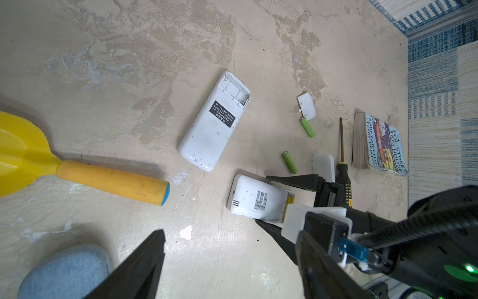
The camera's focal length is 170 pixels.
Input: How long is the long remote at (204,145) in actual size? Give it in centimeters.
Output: around 13.3 centimeters
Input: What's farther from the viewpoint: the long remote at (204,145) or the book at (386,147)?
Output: the book
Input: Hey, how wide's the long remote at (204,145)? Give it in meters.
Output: around 0.053 meters
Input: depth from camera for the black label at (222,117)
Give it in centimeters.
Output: around 23.0 centimeters
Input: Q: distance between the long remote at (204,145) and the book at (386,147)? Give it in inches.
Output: around 19.2 inches
